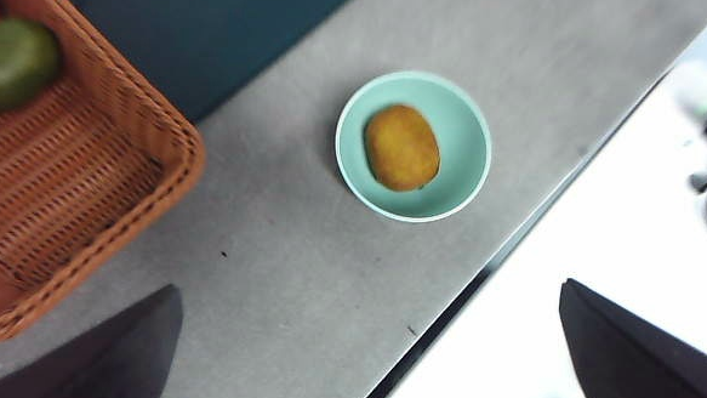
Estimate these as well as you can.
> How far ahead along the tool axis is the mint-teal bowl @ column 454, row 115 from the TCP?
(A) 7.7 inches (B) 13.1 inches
(B) 13.1 inches
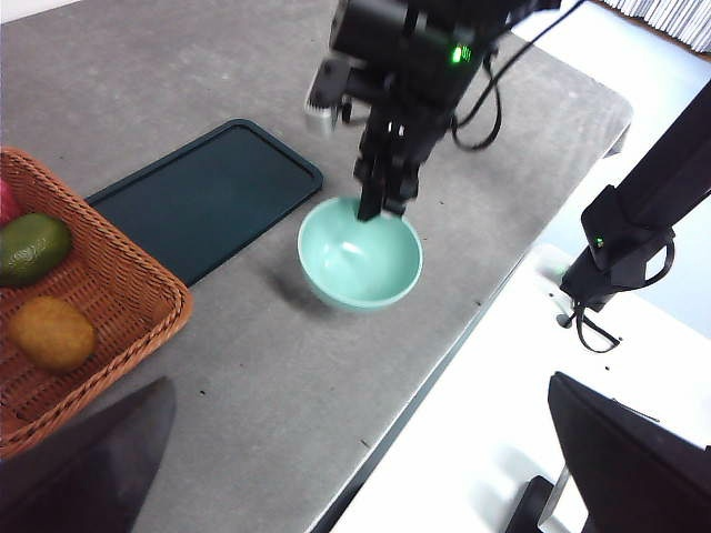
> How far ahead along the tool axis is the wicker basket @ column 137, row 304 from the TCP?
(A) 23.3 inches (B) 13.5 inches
(B) 13.5 inches
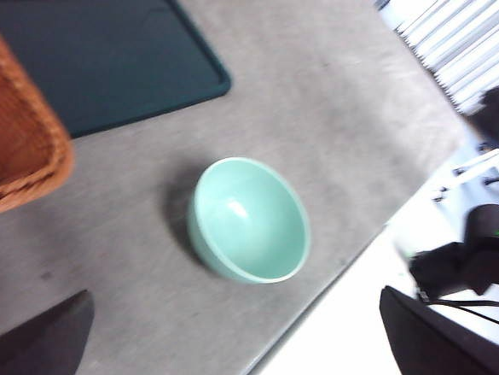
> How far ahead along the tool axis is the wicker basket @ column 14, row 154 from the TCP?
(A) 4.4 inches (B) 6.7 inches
(B) 6.7 inches
